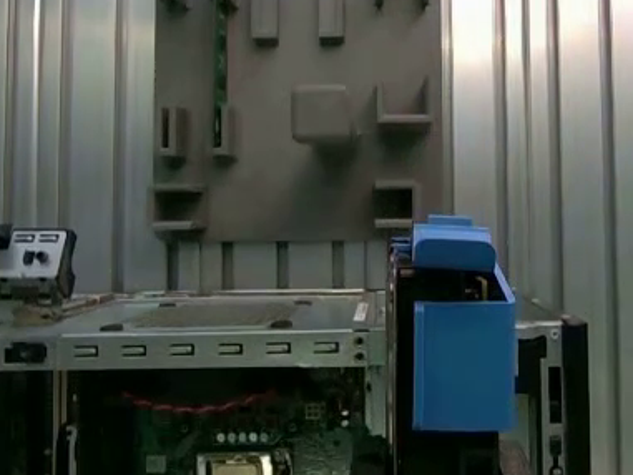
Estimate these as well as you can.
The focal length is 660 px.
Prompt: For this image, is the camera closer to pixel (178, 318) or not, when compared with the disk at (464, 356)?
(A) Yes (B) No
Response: B

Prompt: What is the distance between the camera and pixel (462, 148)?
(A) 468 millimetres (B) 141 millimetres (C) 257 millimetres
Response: A

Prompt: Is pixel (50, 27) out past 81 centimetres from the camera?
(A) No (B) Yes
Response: A

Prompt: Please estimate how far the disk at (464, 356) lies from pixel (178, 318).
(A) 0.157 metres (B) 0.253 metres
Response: B

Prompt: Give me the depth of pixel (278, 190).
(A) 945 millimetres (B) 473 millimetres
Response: B

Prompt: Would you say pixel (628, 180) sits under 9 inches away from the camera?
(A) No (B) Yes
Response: A

